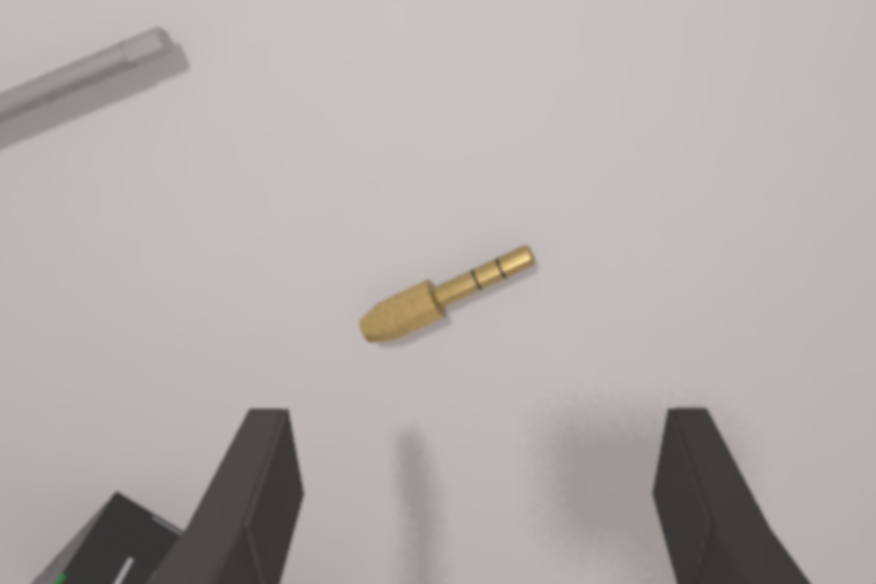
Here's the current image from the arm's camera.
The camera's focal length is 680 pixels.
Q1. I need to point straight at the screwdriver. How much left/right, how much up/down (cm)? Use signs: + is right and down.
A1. -10.7, -4.3

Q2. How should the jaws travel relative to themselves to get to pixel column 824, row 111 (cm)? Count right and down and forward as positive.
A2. +9.1, -3.4, +8.6

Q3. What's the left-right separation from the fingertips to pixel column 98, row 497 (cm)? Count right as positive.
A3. -12.6

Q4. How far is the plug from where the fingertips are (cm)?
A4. 7.3

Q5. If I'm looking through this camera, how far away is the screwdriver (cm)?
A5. 16.4

